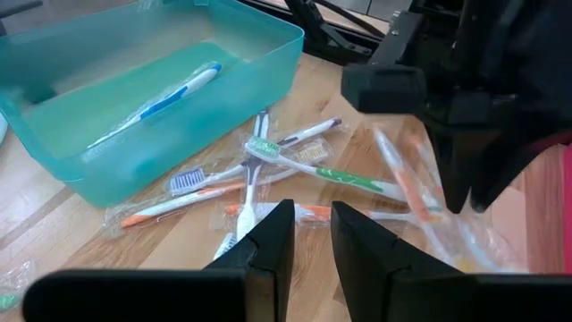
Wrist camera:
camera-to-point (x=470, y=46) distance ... 15.1 cm.
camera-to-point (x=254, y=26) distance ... 34.1 cm.
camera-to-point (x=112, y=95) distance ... 31.8 cm.
